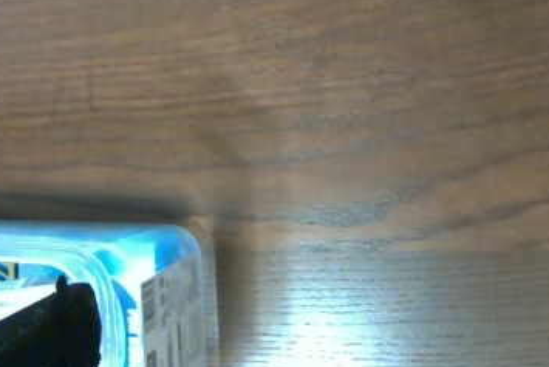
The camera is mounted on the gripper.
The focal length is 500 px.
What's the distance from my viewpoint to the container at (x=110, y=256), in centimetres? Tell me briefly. About 22.0 cm from the camera.
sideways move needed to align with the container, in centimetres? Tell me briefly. From here, 10.4 cm to the left.
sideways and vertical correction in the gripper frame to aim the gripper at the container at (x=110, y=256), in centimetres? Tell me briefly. Move 10.4 cm to the left and 6.5 cm down.
